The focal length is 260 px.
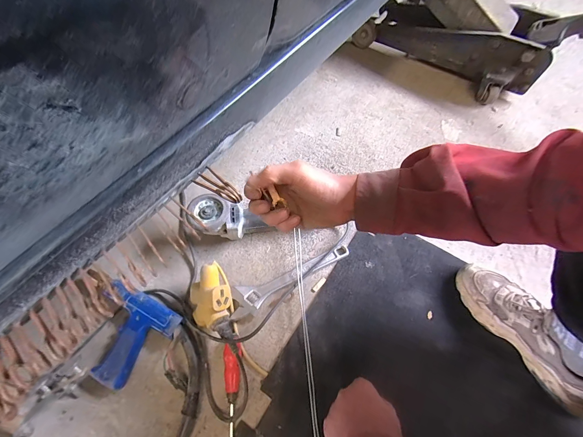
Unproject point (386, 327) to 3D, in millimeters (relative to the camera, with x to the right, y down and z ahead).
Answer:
(188, 217, 525)

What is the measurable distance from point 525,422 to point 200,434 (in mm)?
540

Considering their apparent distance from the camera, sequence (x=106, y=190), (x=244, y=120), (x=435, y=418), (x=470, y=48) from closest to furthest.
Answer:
(x=106, y=190), (x=244, y=120), (x=435, y=418), (x=470, y=48)

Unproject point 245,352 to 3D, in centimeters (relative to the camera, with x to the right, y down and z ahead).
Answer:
(-8.8, 25.7, 50.4)

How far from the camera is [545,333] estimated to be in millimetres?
425

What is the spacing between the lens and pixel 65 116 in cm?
13.3

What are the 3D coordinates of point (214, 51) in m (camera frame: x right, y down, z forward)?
(-0.055, -0.120, 0.188)

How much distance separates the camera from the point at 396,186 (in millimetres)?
275

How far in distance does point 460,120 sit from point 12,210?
985mm

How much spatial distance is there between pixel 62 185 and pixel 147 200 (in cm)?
8.0

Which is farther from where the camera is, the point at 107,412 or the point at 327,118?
the point at 327,118

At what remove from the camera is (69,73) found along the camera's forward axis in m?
0.123

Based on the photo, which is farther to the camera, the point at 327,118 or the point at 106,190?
the point at 327,118

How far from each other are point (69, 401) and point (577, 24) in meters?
1.447

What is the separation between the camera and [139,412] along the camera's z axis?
1.538ft

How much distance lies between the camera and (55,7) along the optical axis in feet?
0.351

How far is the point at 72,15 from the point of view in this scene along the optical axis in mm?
112

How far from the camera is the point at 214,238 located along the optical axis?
23.95 inches

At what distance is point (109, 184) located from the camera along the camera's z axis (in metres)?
0.198

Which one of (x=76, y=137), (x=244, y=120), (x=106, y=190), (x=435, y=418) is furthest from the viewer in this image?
(x=435, y=418)

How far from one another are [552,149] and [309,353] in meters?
0.446

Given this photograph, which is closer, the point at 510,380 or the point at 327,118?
the point at 510,380

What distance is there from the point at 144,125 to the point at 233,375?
1.456ft
